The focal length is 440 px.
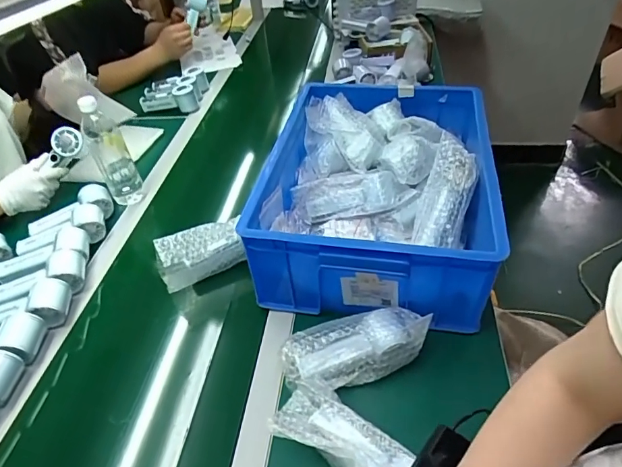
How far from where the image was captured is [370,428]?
491 mm

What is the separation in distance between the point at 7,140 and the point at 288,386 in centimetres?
82.7

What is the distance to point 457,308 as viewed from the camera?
2.002 feet

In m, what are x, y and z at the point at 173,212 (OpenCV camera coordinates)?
(-0.455, -0.068, 1.461)

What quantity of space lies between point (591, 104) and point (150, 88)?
196.0 cm

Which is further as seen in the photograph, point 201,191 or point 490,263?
point 201,191

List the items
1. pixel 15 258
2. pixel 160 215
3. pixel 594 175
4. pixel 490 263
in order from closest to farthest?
pixel 490 263
pixel 15 258
pixel 160 215
pixel 594 175

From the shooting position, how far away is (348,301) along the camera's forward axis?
2.135ft

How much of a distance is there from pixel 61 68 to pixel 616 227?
198.5cm

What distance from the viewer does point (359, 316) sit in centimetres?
59.9

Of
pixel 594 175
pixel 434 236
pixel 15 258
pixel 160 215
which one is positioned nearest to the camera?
pixel 434 236

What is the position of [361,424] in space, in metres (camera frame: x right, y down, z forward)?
(0.057, 0.214, 0.498)

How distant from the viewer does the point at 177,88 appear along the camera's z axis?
116.6 cm

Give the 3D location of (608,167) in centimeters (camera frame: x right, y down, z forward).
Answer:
(135.1, -29.9, 201.4)

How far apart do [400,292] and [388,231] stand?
0.426ft

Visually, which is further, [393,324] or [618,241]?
[618,241]

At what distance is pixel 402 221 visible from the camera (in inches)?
28.54

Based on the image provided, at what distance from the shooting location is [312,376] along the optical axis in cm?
56.5

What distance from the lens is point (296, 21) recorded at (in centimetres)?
174.0

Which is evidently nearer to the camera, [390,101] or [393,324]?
[393,324]

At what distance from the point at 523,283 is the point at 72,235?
1.449m

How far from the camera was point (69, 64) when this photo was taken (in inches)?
37.02

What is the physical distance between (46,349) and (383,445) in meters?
0.514
